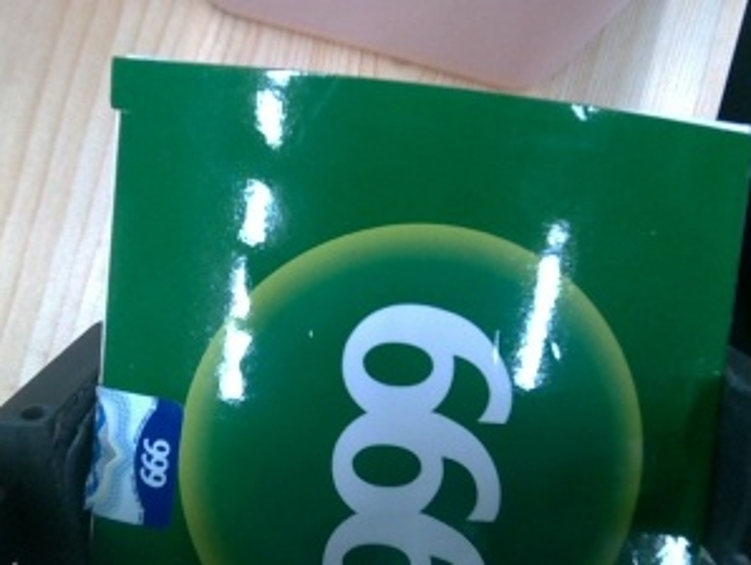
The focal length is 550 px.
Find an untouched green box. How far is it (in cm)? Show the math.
Location: (424, 263)
Edges: (106, 329), (722, 367)
Size in the image = √((722 − 106)² + (367 − 329)²) = 617 px
True size ≈ 7.9 cm
Distance from the camera = focal length × true size / size in the image = 550 × 7.9 / 617 = 7.0 cm
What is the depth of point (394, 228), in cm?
6.8
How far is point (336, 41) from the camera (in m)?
0.21
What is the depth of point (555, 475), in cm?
6.9
